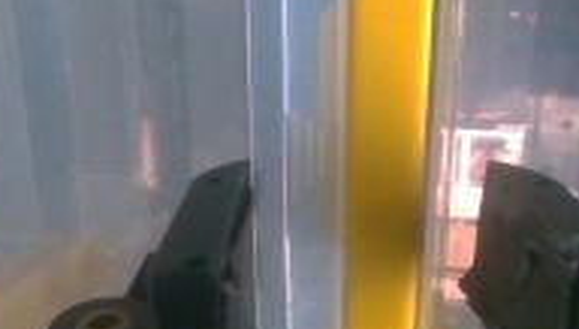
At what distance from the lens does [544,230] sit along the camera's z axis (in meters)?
0.080

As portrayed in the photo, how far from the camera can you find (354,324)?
11.1cm

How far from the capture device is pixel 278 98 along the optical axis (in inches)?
3.99

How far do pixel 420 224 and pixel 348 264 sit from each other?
0.014 m

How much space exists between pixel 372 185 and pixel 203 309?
41 mm

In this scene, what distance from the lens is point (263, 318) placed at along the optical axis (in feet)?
0.368

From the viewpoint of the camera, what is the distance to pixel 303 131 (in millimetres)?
103

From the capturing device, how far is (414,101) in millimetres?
99

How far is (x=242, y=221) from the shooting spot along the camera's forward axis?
9.3 cm

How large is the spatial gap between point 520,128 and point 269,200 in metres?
0.093

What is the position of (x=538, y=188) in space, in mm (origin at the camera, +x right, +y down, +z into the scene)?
(36, 3, 93)

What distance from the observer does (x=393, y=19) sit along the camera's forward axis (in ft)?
0.314

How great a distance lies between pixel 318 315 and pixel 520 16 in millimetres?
99

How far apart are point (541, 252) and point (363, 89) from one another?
3.6cm

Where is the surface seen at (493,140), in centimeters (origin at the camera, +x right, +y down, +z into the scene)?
(5.4, -0.6, 17.2)

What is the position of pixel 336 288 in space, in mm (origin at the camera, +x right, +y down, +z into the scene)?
(8, 21, 110)

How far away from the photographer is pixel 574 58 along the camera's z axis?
0.166 meters
